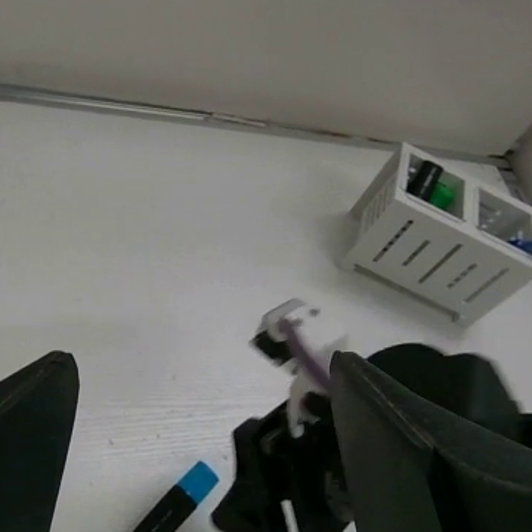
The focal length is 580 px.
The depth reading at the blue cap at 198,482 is 50 centimeters.
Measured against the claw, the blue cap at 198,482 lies left.
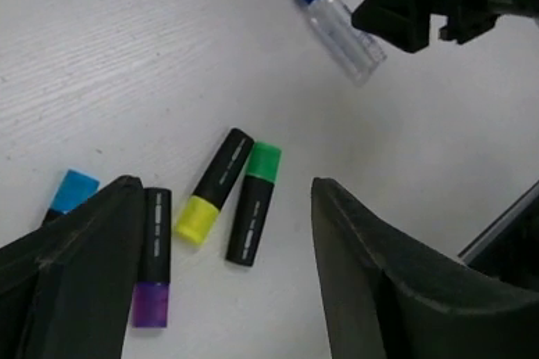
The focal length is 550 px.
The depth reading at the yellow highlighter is 44 centimeters.
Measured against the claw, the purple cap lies left.
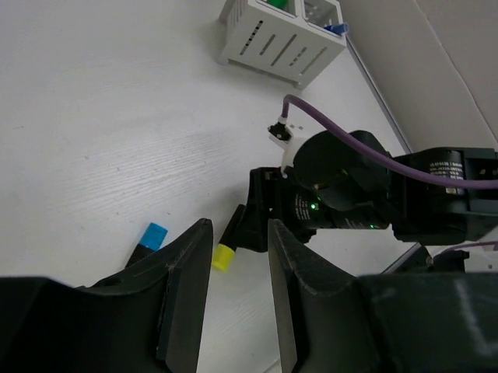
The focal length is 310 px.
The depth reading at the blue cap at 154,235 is 39 centimeters.
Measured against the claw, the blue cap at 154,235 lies left.
